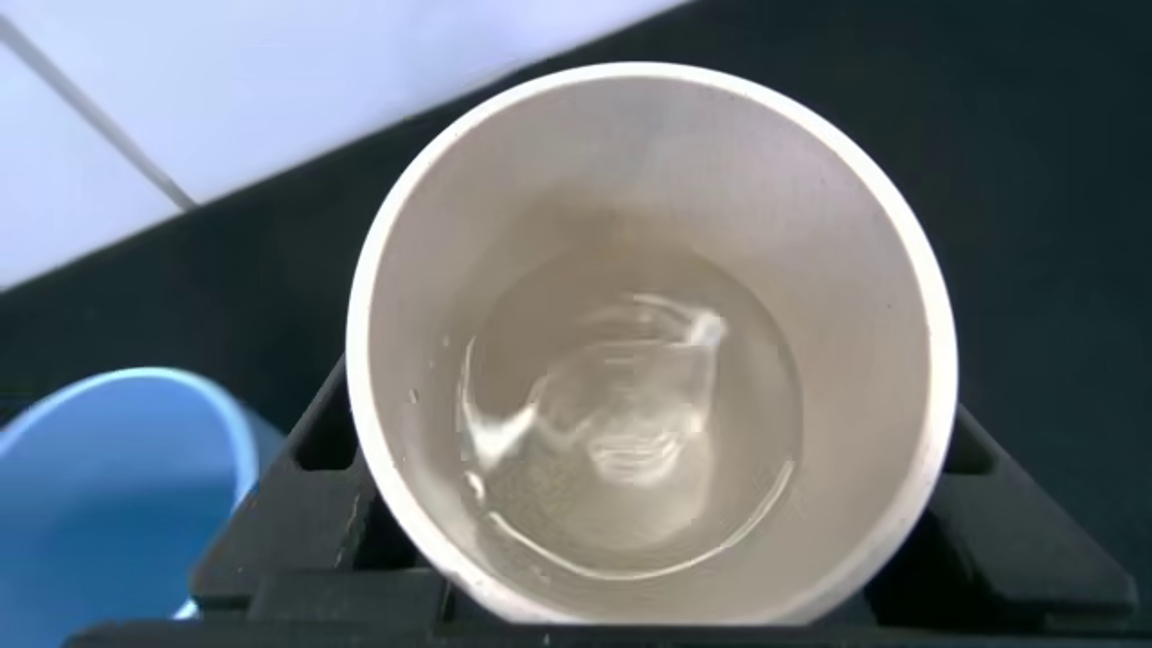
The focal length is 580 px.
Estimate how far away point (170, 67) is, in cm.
25.5
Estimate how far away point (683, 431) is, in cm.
12.5
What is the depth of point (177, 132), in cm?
27.7
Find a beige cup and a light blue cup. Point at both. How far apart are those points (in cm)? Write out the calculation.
Beige cup: at (670, 144), depth ≈ 9.6 cm
Light blue cup: at (137, 452), depth ≈ 17.9 cm
Gap across the image ≈ 16.6 cm
Depth gap = 17.9 − 9.6 = 8.3 cm
Distance = √(gap across the image² + depth gap²) = √(16.6² + 8.3²) = 18.6 cm
